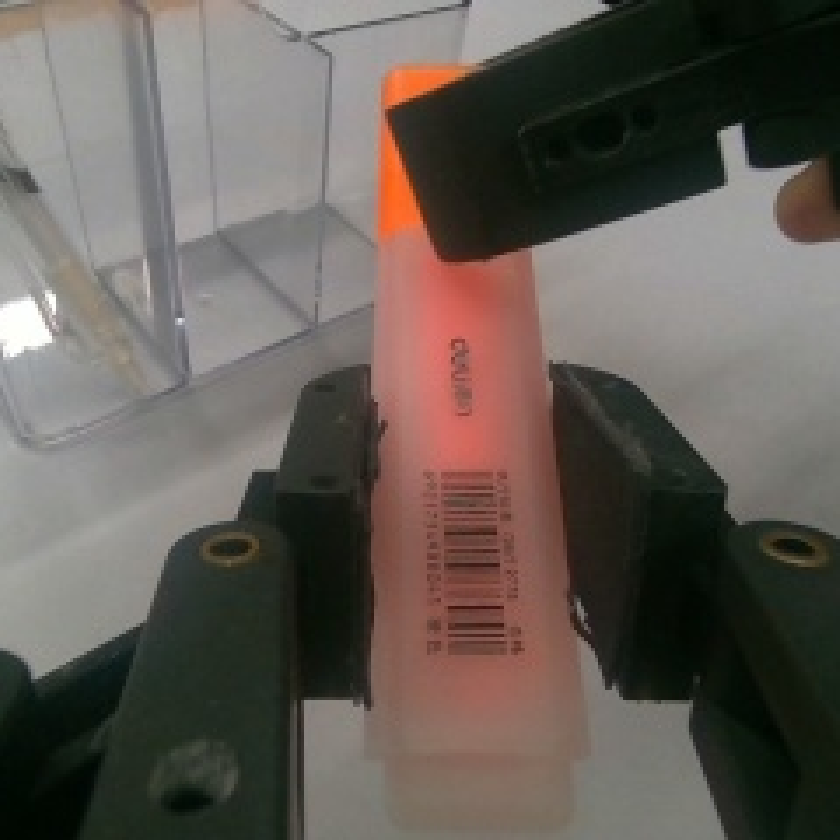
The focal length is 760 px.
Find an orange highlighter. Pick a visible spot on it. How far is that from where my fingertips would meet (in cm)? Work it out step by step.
Where the fingertips would meet: at (453, 433), depth: about 11.2 cm
Orange highlighter: at (474, 726), depth: about 7.3 cm
Forward = object depth - fingertip depth = 7.3 - 11.2 = -3.9 cm
Right of the fingertips: about -0.1 cm
Down from the fingertips: about 2.8 cm
Distance = sqrt(forward^2 + right^2 + down^2) = sqrt((-3.9)^2 + (-0.1)^2 + 2.8^2) = 4.8 cm
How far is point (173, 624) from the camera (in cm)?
6.3
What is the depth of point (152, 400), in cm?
19.8
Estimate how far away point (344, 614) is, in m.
0.08
